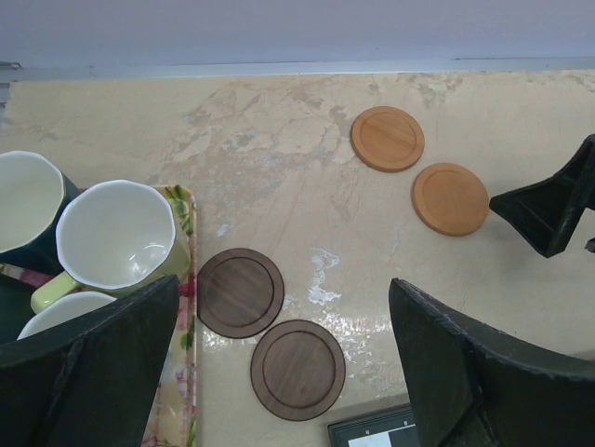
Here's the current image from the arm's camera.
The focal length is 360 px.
the tan coaster at pixel <387, 135> physical width: 9.0 cm.
the dark coaster at pixel <298, 362> grasp width: 8.9 cm.
